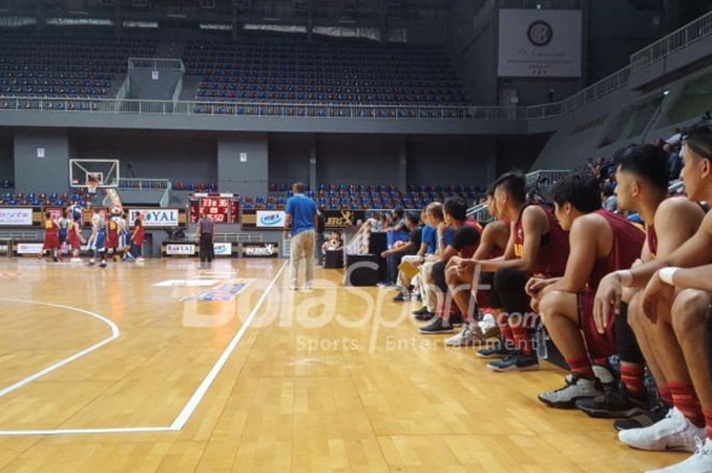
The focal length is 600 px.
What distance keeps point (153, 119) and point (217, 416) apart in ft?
74.9

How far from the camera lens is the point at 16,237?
21344 mm

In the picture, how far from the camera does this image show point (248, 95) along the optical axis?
26970 mm

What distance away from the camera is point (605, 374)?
9.57 feet

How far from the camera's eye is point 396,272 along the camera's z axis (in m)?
10.3

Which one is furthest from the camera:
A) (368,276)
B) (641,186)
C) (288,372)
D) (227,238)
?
(227,238)

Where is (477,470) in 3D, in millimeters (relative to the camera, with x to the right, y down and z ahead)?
(427, 823, 2117)

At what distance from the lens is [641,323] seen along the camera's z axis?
230 cm

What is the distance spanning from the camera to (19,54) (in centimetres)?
2801

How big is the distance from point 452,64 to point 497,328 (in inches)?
1079

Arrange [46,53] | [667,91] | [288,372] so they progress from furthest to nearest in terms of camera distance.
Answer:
[46,53], [667,91], [288,372]

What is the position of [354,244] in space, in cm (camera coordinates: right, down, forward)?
(-4, 19, 1436)

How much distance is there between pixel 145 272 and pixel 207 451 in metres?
11.7

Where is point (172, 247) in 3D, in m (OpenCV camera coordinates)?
(-6.55, 0.39, 21.50)

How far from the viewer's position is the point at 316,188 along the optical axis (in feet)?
87.1

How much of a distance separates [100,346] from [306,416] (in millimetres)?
2495

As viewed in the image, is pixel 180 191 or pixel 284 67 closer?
pixel 180 191

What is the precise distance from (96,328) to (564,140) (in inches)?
800

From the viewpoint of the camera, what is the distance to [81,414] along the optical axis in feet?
9.19

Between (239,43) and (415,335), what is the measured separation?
93.7 ft

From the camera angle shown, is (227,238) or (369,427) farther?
(227,238)

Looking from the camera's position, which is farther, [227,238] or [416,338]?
[227,238]

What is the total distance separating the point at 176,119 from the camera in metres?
23.8
